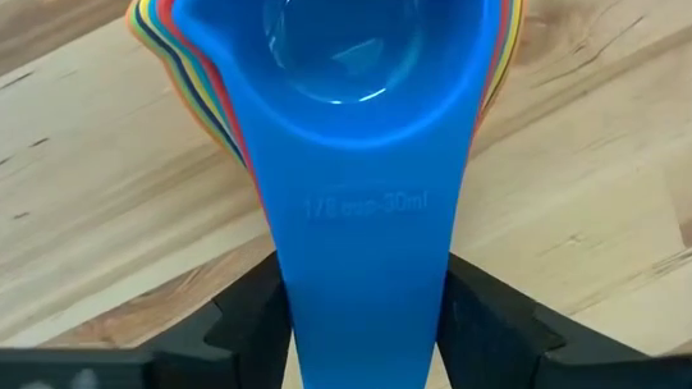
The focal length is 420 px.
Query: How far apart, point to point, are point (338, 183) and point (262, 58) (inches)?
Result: 1.0 inches
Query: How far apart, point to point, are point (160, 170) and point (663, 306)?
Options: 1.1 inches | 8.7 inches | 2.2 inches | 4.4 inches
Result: 8.7 inches
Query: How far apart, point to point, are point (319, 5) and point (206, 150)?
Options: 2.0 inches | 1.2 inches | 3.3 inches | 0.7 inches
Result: 3.3 inches
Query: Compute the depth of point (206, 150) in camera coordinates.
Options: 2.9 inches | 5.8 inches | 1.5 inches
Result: 5.8 inches
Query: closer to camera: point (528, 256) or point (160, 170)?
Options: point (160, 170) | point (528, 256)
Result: point (160, 170)
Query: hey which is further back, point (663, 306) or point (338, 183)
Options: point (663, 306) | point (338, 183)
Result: point (663, 306)
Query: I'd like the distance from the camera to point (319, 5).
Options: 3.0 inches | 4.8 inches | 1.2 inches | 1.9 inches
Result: 3.0 inches
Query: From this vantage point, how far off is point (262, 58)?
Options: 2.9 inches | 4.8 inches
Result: 2.9 inches
